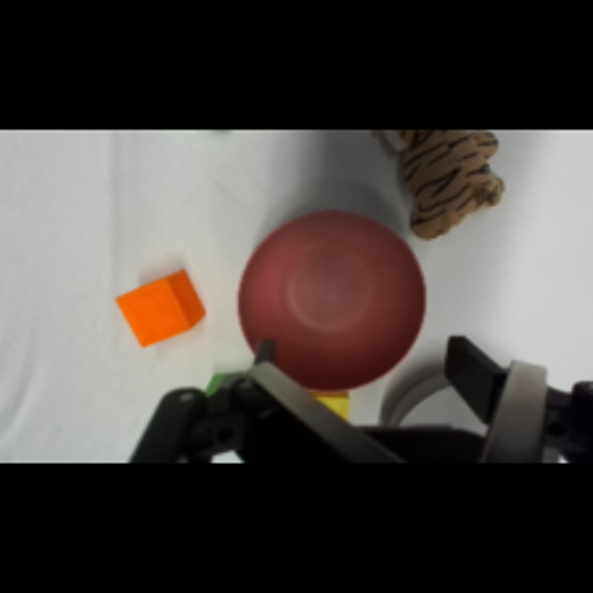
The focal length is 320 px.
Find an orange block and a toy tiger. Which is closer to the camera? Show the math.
Orange block: at (168, 308), depth ~ 31.1 cm
Toy tiger: at (448, 178), depth ~ 26.0 cm
Compare the depths: 26.0 < 31.1
Closer: toy tiger
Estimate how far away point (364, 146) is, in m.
0.318
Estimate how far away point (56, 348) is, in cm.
37.4
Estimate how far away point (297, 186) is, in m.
0.328
